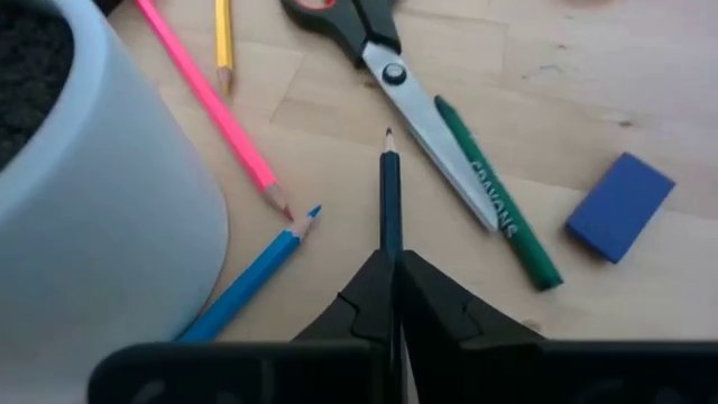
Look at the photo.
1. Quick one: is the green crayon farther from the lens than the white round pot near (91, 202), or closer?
farther
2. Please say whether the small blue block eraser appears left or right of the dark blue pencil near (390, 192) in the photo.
right
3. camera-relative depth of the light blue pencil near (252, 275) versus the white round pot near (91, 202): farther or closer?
farther
